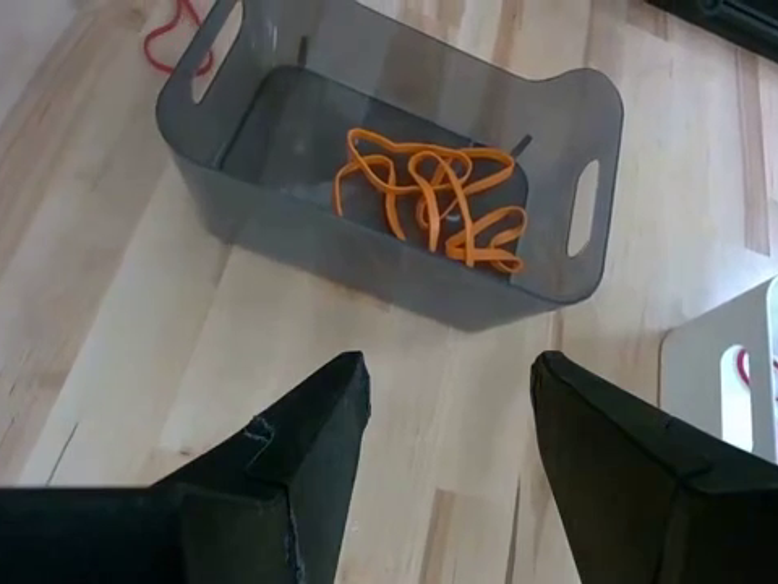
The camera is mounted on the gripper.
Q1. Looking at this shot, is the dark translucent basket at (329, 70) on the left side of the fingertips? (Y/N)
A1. Y

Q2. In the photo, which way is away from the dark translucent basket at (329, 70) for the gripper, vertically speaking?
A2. down

